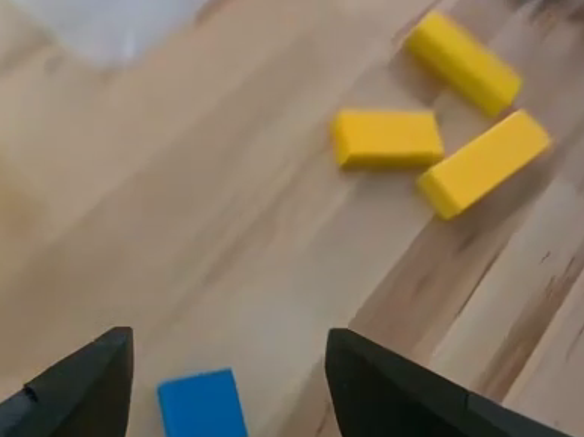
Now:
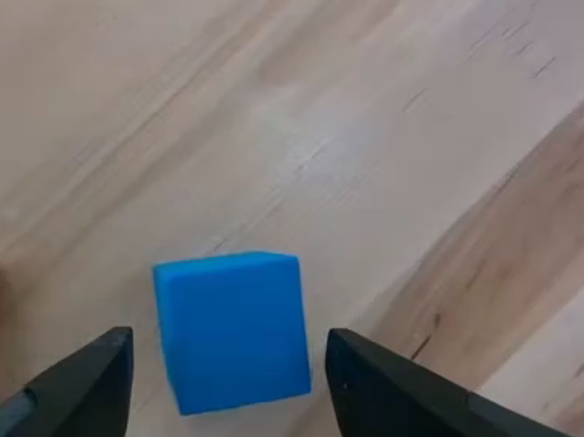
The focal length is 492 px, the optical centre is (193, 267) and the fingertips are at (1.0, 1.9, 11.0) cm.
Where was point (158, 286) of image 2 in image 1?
[160, 397]
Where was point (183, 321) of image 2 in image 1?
[174, 408]
